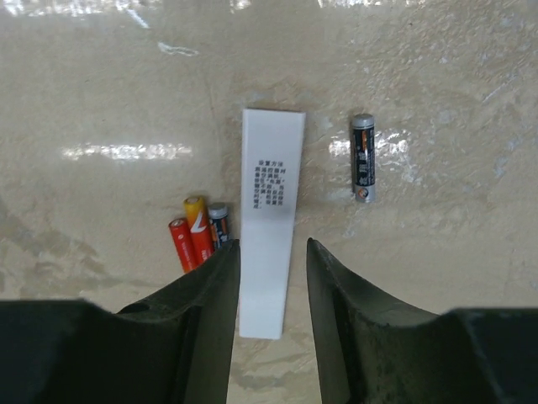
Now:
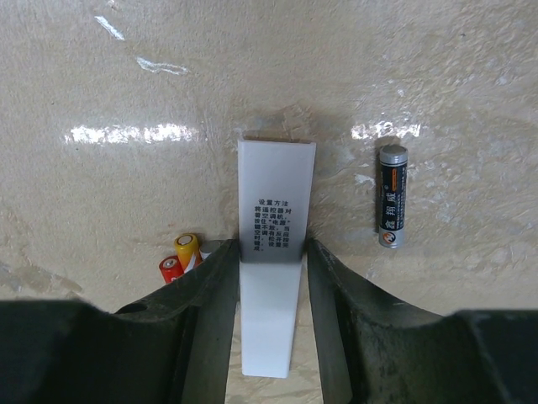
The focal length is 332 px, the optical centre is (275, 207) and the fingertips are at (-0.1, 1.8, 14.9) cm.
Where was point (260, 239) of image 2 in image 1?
[259, 197]
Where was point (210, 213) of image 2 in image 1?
[213, 176]
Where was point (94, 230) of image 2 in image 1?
[112, 195]
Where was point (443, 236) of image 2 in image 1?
[409, 195]
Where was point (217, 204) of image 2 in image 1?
[219, 169]
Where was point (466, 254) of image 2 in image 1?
[429, 212]
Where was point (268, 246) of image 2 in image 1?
[265, 204]
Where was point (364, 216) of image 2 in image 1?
[342, 178]
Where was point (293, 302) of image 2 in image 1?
[286, 262]
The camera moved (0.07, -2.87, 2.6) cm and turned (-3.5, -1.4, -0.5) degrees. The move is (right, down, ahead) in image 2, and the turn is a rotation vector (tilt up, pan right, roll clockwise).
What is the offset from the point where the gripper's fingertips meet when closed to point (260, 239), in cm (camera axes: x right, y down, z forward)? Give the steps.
In image 1: (259, 197)
Lens distortion: small
Without the rotation = (259, 197) rotated by (3.5, 1.4, 0.5) degrees = (267, 177)
Parallax in y = 177 − 239 = -62 px
Pixels from centre = 177 − 207 = -30 px
Depth = (focal length × move down − pixels from centre × move ahead) ÷ parallax = (332 × (-2.87) − (-30) × 2.6) ÷ (-62) = (-952.84 − (-78)) ÷ (-62) = -874.84 ÷ (-62) = 14.1 cm
Right of the camera = (x − centre x) × depth ÷ focal length = (260 − 275) × 14.1 ÷ 332 = -0.6 cm
Down from the camera = (y − centre y) × depth ÷ focal length = (239 − 207) × 14.1 ÷ 332 = 1.4 cm
Offset = (right, down, depth) − fingertips = (-0.6, 1.4, 14.1) − (-0.1, 1.8, 14.9) = (-0.5, -0.4, -0.8) cm
If I closed now, would that point be between the fingertips? yes
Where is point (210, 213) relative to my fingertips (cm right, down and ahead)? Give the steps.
In image 1: (213, 176)
Lens distortion: small
Without the rotation = (213, 176) rotated by (3.5, 1.4, 0.5) degrees = (221, 155)
Parallax in y = 155 − 213 = -58 px
Pixels from centre = 155 − 207 = -52 px
Depth = (focal length × move down − pixels from centre × move ahead) ÷ parallax = (332 × (-2.87) − (-52) × 2.6) ÷ (-58) = (-952.84 − (-135.2)) ÷ (-58) = -817.64 ÷ (-58) = 14.1 cm
Right of the camera = (x − centre x) × depth ÷ focal length = (210 − 275) × 14.1 ÷ 332 = -2.8 cm
Down from the camera = (y − centre y) × depth ÷ focal length = (213 − 207) × 14.1 ÷ 332 = 0.3 cm
Offset = (right, down, depth) − fingertips = (-2.8, 0.3, 14.1) − (-0.1, 1.8, 14.9) = (-2.7, -1.5, -0.8) cm
If I closed now, would that point be between the fingertips? maybe
